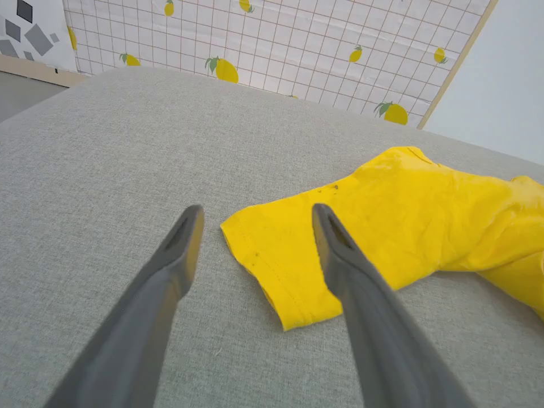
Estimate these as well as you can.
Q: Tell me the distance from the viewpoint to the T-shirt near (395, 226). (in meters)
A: 0.203 meters.
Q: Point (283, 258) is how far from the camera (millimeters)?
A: 188 millimeters.
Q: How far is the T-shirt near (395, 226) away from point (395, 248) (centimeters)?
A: 1.6 centimeters.
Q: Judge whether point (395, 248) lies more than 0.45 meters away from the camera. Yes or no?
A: No.
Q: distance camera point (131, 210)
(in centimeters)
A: 19.6 centimeters.
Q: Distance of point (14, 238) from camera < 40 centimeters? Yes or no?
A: Yes.
